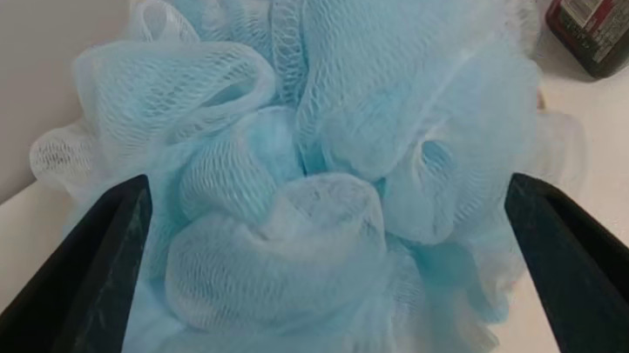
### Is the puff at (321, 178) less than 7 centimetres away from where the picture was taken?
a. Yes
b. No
b. No

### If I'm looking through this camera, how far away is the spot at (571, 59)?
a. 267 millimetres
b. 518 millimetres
a. 267 millimetres

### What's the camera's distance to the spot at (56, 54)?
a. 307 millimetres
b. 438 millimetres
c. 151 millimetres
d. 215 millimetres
d. 215 millimetres

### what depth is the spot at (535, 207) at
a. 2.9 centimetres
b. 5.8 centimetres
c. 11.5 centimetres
c. 11.5 centimetres

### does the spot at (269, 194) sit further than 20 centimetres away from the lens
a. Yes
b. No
b. No

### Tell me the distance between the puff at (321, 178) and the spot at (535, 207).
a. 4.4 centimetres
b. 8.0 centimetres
a. 4.4 centimetres

